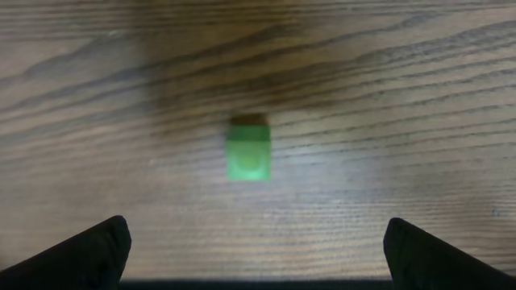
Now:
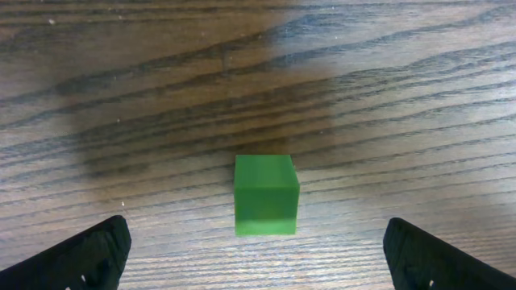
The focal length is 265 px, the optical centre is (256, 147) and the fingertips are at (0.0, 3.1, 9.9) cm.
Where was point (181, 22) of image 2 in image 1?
[191, 31]
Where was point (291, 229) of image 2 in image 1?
[268, 177]
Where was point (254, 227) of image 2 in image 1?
[240, 174]
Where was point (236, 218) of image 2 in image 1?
[227, 167]
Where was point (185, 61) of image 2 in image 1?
[196, 58]
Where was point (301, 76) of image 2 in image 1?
[274, 68]
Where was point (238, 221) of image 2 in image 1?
[228, 169]
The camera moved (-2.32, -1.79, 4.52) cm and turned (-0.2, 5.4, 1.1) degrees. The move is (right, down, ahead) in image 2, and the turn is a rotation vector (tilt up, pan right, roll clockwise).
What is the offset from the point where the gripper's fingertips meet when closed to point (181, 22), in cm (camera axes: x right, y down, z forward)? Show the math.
In image 1: (191, 31)
Lens distortion: small
Without the rotation = (191, 31) rotated by (0.2, -5.4, -1.1) degrees = (161, 28)
Disparity in x = 161 - 181 = -20 px
Pixels from centre = 161 - 256 = -95 px
Depth = (focal length × move right - pixels from centre × move ahead) / disparity = (265 × (-2.32) - (-95) × 4.52) / (-20) = (-614.8 - (-429.4)) / (-20) = -185.4 / (-20) = 9.3 cm
Right of the camera = (x - centre x) × depth / focal length = (181 - 256) × 9.3 / 265 = -2.6 cm
Down from the camera = (y - centre y) × depth / focal length = (22 - 147) × 9.3 / 265 = -4.4 cm
From the fingertips = (right, down, depth) - fingertips = (-2.6, -4.4, 9.3) - (0.0, 3.1, 9.9) = (-2.6, -7.5, -0.6) cm
Between the fingers? no
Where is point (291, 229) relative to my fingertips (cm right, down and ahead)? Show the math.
In image 1: (268, 177)
Lens distortion: small
Without the rotation = (268, 177) rotated by (0.2, -5.4, -1.1) degrees = (244, 176)
Disparity in y = 176 - 229 = -53 px
Pixels from centre = 176 - 147 = 29 px
Depth = (focal length × move down - pixels from centre × move ahead) / disparity = (265 × (-1.79) - 29 × 4.52) / (-53) = (-474.35 - 131.08) / (-53) = -605.43 / (-53) = 11.4 cm
Right of the camera = (x - centre x) × depth / focal length = (291 - 256) × 11.4 / 265 = 1.5 cm
Down from the camera = (y - centre y) × depth / focal length = (229 - 147) × 11.4 / 265 = 3.5 cm
From the fingertips = (right, down, depth) - fingertips = (1.5, 3.5, 11.4) - (0.0, 3.1, 9.9) = (1.5, 0.4, 1.5) cm
Between the fingers? maybe
